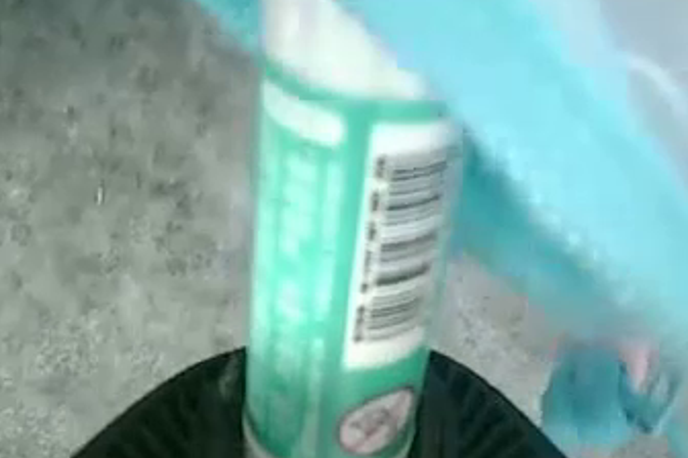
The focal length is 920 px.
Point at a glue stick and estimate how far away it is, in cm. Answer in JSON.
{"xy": [357, 160], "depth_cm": 7.5}
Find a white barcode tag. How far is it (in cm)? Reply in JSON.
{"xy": [412, 180], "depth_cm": 7.7}
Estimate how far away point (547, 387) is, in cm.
18.5
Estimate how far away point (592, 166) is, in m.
0.079
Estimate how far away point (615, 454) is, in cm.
20.8
